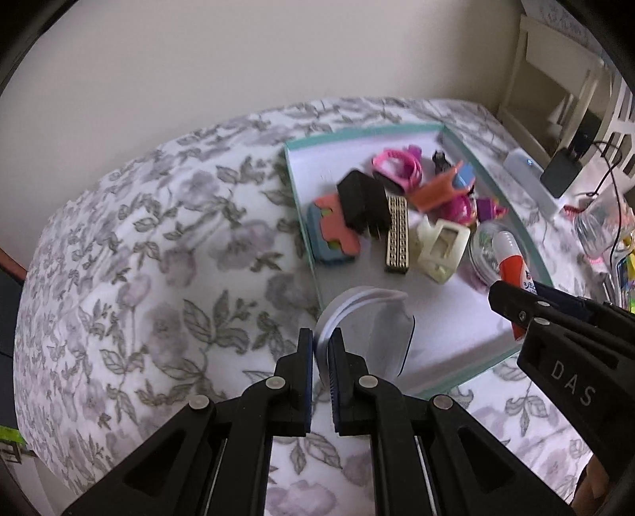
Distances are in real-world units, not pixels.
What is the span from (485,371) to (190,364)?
263mm

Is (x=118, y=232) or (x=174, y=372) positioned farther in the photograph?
(x=118, y=232)

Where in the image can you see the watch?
(373,330)

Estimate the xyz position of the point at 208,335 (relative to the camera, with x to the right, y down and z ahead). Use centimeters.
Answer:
(-9.9, 5.8, 20.4)

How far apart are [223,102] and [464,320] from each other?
0.471 meters

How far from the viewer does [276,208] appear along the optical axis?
0.823 feet

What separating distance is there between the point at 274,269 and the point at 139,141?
436 millimetres

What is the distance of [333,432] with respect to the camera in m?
0.159

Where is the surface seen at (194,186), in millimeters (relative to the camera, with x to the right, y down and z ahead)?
(-166, -117, 288)

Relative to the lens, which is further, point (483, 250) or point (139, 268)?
point (139, 268)

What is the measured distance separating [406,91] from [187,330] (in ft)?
1.657

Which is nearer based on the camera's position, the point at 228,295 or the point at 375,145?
the point at 228,295

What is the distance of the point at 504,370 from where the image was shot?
157 millimetres

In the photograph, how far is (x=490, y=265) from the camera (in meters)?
0.172

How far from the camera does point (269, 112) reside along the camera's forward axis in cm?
34.7

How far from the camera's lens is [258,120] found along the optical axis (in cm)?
34.0

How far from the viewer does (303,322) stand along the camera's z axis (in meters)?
0.197

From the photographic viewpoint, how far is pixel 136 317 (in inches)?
8.67
